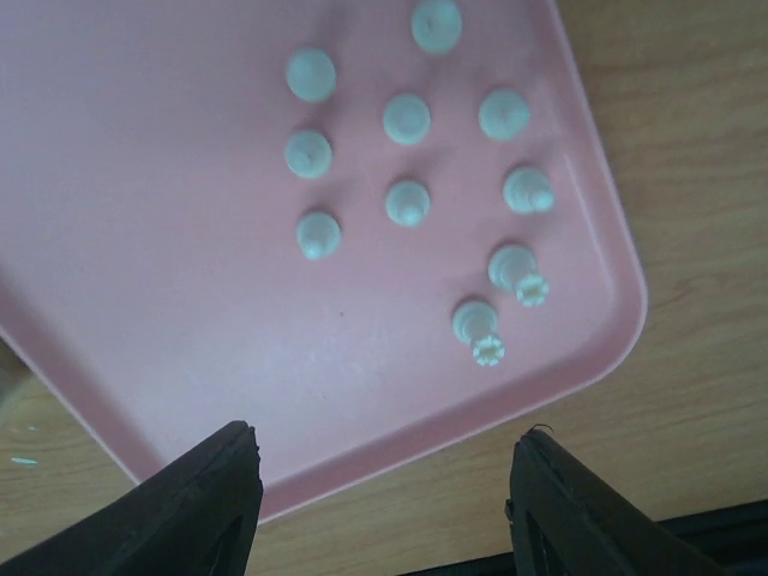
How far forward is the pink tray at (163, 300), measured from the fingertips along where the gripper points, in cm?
~8.9cm
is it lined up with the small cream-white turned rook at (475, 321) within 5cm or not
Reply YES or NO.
YES
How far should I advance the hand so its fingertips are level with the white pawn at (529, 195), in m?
~0.081m
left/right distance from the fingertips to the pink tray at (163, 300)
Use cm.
8.9cm to the left
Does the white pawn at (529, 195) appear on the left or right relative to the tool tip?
right
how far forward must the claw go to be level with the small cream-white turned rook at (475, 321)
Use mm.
~86mm
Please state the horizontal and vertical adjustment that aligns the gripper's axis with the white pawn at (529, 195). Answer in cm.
4.5cm to the right / 3.3cm up
